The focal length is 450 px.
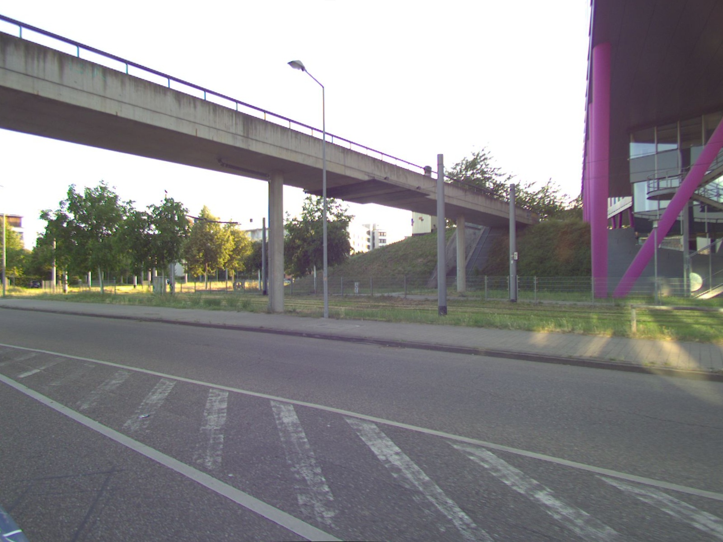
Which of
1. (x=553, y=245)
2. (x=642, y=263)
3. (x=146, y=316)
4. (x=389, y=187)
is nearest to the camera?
(x=146, y=316)

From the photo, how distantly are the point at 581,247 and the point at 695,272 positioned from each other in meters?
9.92

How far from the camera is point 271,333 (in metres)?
13.1

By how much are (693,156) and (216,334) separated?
108ft

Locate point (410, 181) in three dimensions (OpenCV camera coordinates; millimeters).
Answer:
(2685, -4798, 25004)

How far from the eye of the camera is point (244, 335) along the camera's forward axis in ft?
41.4

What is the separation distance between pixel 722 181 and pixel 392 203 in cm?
2179

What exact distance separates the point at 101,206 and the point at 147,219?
298 inches

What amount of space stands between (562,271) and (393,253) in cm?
1771

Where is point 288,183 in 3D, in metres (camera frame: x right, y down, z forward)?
(-3.52, -4.07, 21.25)

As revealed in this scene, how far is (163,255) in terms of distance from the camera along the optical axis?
2514 centimetres

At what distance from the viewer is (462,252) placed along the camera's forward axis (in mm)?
33813

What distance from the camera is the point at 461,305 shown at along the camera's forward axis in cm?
2522

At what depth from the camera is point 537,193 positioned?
5787 cm

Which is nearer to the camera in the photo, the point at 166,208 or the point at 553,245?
the point at 166,208

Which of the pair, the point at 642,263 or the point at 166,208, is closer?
the point at 166,208

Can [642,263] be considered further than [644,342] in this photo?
Yes

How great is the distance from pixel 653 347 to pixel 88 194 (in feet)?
105

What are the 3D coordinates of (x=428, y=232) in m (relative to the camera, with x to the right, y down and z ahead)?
(7.09, -4.00, 48.69)

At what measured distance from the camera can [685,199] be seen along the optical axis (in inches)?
1016

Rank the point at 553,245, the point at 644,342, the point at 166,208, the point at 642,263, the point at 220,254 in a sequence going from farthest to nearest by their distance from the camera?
the point at 220,254, the point at 553,245, the point at 642,263, the point at 166,208, the point at 644,342

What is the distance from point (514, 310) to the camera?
22469 mm

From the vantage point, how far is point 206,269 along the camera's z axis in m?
55.7
